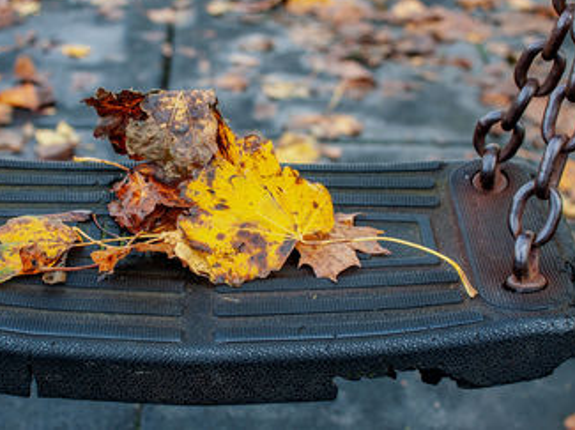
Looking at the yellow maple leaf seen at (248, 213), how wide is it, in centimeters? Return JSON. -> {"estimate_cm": 8.3}
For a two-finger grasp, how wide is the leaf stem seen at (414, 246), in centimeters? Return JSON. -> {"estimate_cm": 0.2}
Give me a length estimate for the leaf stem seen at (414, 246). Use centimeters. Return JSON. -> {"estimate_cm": 10.1}
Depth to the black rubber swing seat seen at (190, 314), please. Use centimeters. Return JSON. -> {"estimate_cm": 67.6}
